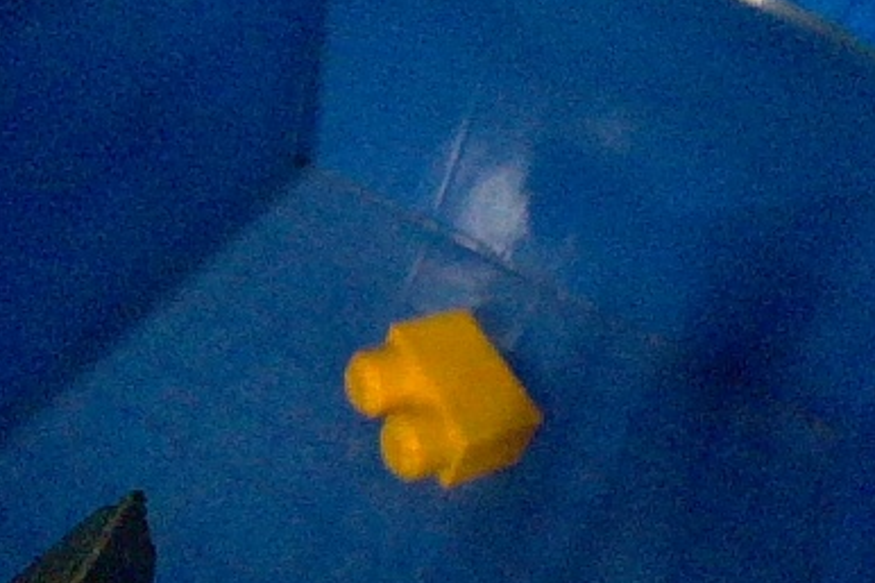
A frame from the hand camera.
1. In which direction and by how much should the end effector translate sideways to align with the yellow block at pixel (445, 402)? In millimeters, please. Count right as positive.
-7
2. I need the approach-axis distance from the fingertips to the yellow block at pixel (445, 402). In millimeters, please.
212
